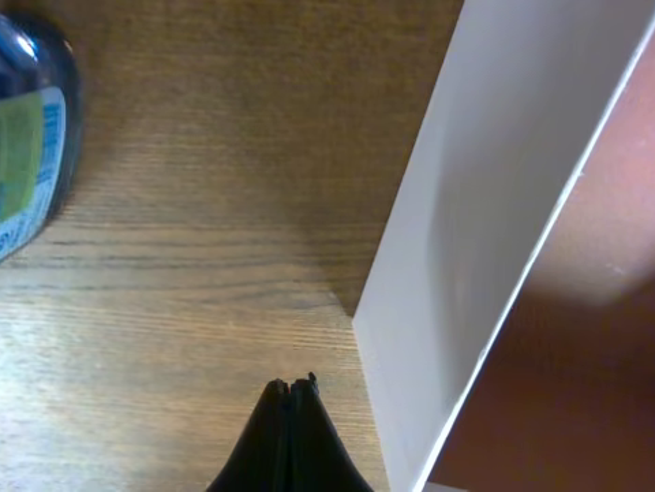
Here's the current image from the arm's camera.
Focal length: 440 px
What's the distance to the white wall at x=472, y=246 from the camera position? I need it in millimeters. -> It's about 109 millimetres away.
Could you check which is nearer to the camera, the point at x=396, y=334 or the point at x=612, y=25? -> The point at x=612, y=25 is closer to the camera.
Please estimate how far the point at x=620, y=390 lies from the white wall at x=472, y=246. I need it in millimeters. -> Roughly 164 millimetres in a straight line.
